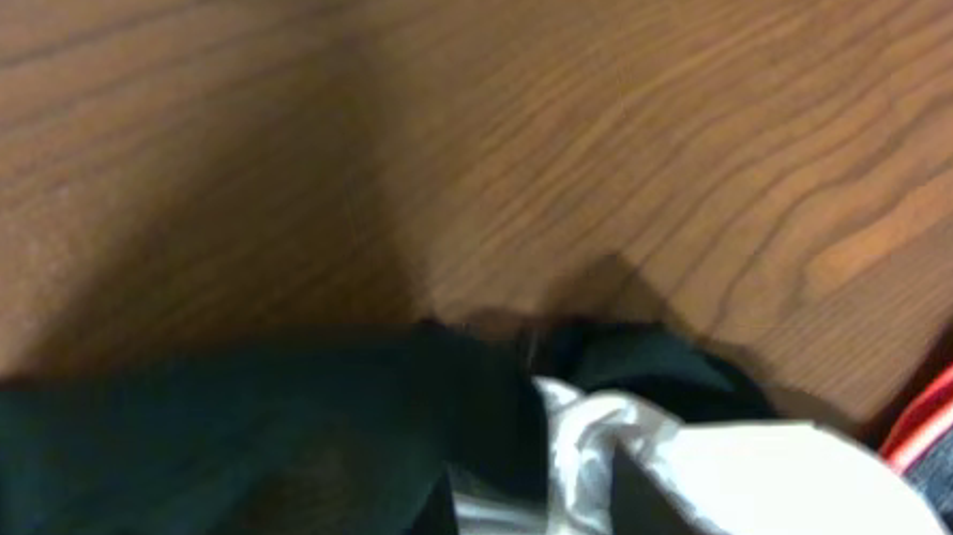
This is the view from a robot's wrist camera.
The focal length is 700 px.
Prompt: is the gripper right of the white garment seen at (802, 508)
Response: no

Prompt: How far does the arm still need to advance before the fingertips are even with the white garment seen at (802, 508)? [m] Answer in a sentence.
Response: For the fingertips to be even with the white garment seen at (802, 508), the arm must advance 0.12 m.

